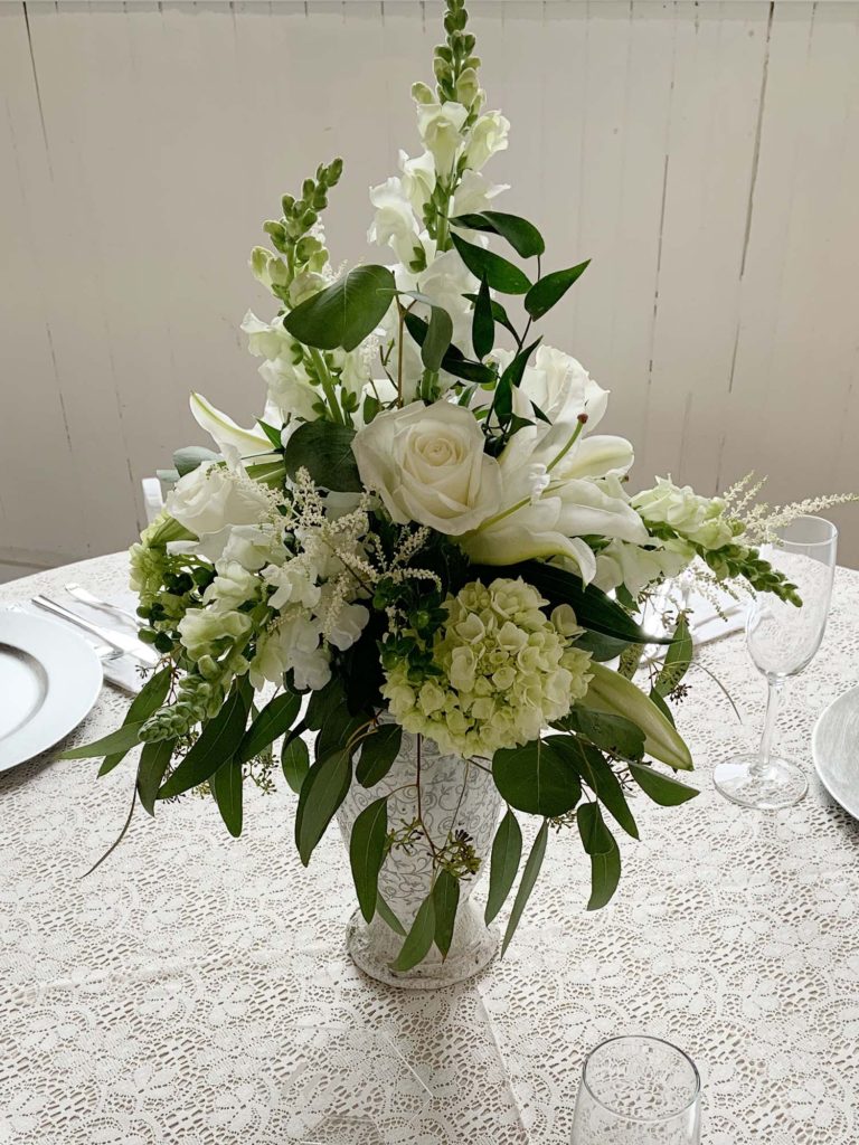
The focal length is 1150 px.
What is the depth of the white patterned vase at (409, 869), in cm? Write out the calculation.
Edges: (414, 735), (411, 989)
True size across the view ≈ 18.4 cm
Size in pixels = √((414 − 411)² + (989 − 735)²) = 254 px
Depth = focal length × true size ÷ size in pixels = 1150 × 18.4 ÷ 254 = 83.3 cm
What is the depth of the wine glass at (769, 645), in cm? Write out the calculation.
Edges: (795, 519), (758, 810)
True size across the view ≈ 25.6 cm
Size in pixels = √((795 − 758)² + (810 − 519)²) = 293 px
Depth = focal length × true size ÷ size in pixels = 1150 × 25.6 ÷ 293 = 100.5 cm
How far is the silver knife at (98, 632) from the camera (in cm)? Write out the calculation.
Edges: (39, 595), (157, 663)
True size across the view ≈ 15.0 cm
Size in pixels = √((157 − 39)² + (663 − 595)²) = 136 px
Depth = focal length × true size ÷ size in pixels = 1150 × 15.0 ÷ 136 = 126.8 cm
